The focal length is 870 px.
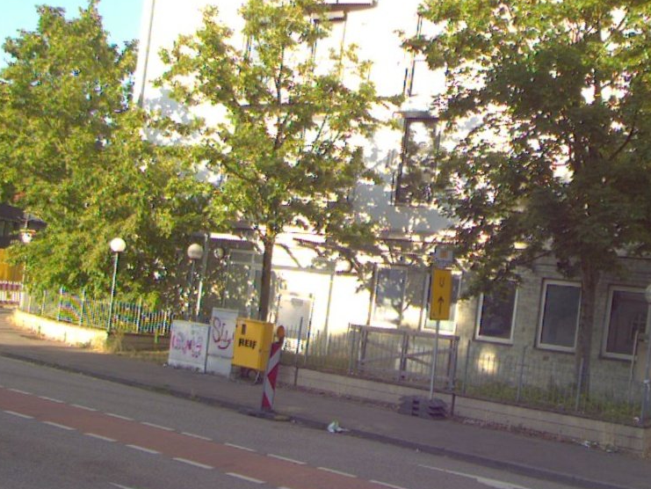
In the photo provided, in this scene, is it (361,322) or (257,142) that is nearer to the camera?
(257,142)

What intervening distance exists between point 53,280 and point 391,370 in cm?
1204

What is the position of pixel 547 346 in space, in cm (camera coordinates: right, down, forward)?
(542, 238, 2068)

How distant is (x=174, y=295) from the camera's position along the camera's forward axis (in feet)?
89.5

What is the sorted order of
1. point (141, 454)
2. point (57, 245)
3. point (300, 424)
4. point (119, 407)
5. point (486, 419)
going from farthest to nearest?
1. point (57, 245)
2. point (486, 419)
3. point (300, 424)
4. point (119, 407)
5. point (141, 454)

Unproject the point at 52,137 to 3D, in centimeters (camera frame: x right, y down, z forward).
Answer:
(-784, -290, 2592)

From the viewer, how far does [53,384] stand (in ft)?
48.6

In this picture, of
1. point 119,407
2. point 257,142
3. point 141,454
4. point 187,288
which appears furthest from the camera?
point 187,288

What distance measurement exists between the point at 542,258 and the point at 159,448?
13.6m

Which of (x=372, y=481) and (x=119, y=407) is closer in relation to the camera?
(x=372, y=481)

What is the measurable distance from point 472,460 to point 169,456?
16.3 feet

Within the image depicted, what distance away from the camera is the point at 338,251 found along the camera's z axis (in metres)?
23.8

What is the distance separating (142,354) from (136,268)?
3122 mm

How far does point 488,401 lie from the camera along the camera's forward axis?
50.2 feet

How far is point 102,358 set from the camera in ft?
66.4

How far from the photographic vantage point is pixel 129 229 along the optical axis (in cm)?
2231

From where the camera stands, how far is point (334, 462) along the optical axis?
1015 cm

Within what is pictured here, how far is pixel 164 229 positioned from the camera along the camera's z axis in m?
22.9

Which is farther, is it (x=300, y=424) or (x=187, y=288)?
(x=187, y=288)

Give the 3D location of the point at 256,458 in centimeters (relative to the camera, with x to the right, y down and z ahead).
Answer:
(-75, 228, 948)

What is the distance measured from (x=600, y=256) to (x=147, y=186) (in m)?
14.3

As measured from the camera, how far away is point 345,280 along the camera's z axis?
2391 centimetres

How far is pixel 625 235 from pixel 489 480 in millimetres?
5281
